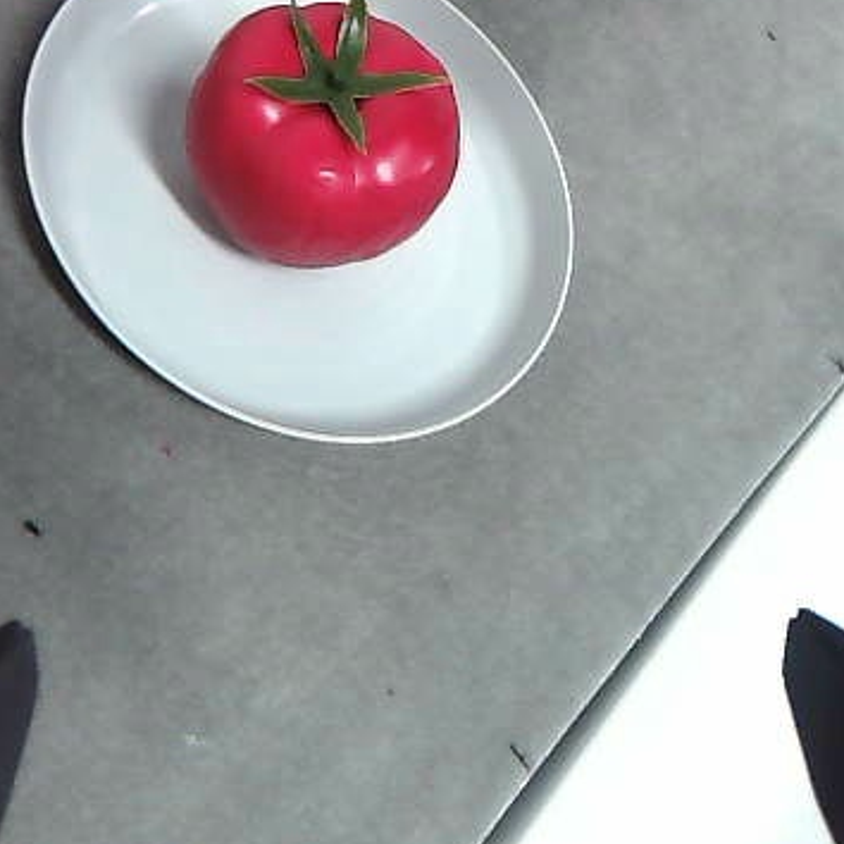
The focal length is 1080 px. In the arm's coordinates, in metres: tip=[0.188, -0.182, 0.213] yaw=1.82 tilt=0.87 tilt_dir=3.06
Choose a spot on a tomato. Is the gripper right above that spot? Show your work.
Tomato: at (323, 134)
Spot straight below the gripper: (157, 800)
Error right in the image ≈ 0.018 m
Error up in the image ≈ 0.170 m
Image right, in the arm's axes = (cos(yaw), sin(yaw)) = (cos(1.82), sin(1.82)) = (-0.247, 0.969)
Image up, in the arm's axes = (-sin(yaw), cos(yaw)) = (-0.969, -0.247)
Move = error right · image right + error up · image up = 0.018 · (-0.247, 0.969) + 0.170 · (-0.969, -0.247) = (-0.169, -0.025) m
New position = tip + move = (0.188, -0.182) + (-0.169, -0.025) = (0.019, -0.207) m
Length of the move = √((-0.169)² + (-0.025)²) = 0.171 m
Lined up (within 0.02 m)? 0.171 ≥ 0.02, so no
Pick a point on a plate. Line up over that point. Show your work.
Plate: at (132, 263)
Spot straight below the gripper: (157, 800)
Error right in the image ≈ -0.025 m
Error up in the image ≈ 0.150 m
Image right, in the arm's axes = (cos(yaw), sin(yaw)) = (cos(1.82), sin(1.82)) = (-0.247, 0.969)
Image up, in the arm's axes = (-sin(yaw), cos(yaw)) = (-0.969, -0.247)
Move = error right · image right + error up · image up = -0.025 · (-0.247, 0.969) + 0.150 · (-0.969, -0.247) = (-0.139, -0.061) m
New position = tip + move = (0.188, -0.182) + (-0.139, -0.061) = (0.049, -0.243) m
Length of the move = √((-0.139)² + (-0.061)²) = 0.152 m
Lined up already (within 0.02 m)? 0.152 ≥ 0.02, so no
